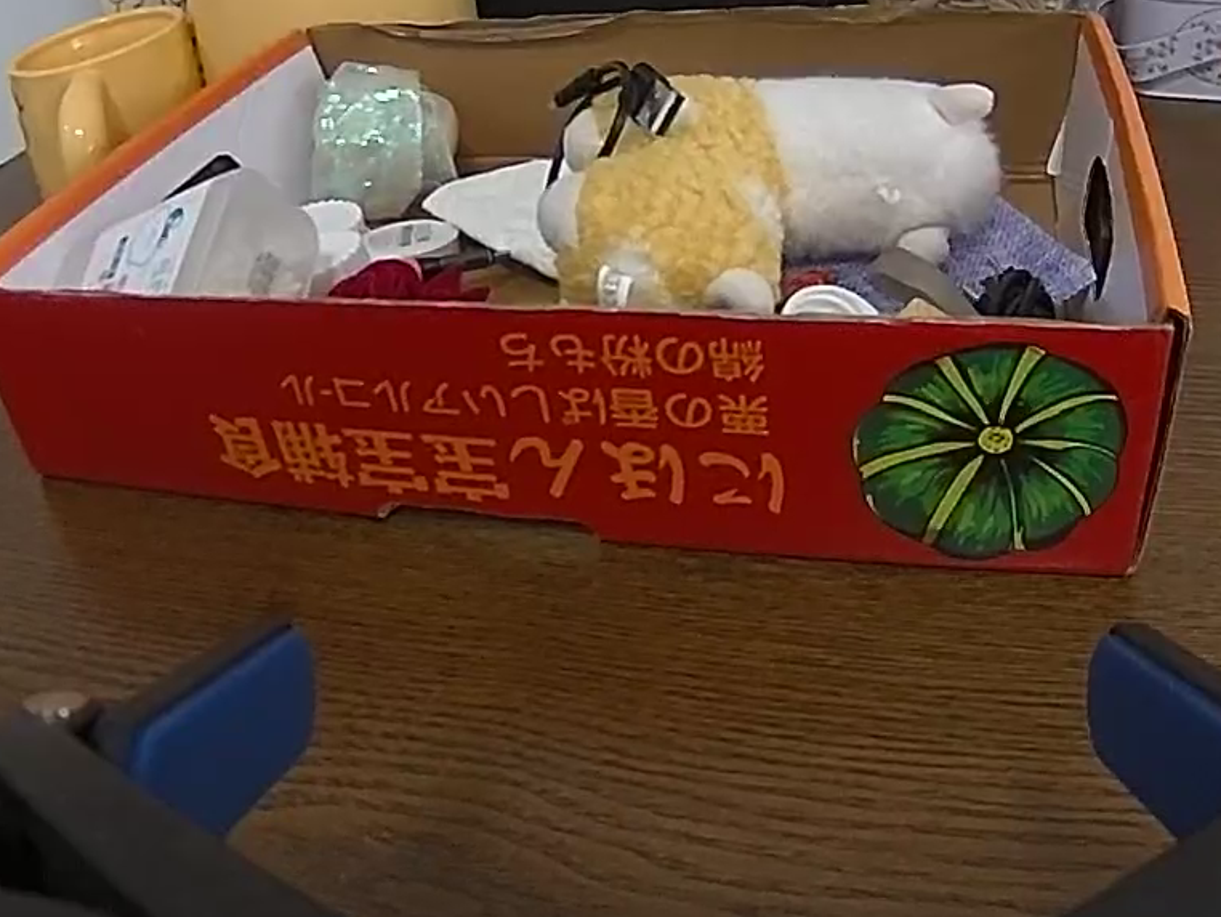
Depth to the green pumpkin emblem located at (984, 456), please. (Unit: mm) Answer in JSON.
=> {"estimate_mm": 251}
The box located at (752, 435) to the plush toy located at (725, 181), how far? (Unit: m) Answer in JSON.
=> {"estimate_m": 0.062}
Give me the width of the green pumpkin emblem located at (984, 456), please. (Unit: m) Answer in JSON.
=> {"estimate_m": 0.059}
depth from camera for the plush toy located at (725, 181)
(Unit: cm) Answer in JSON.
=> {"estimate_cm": 28.0}
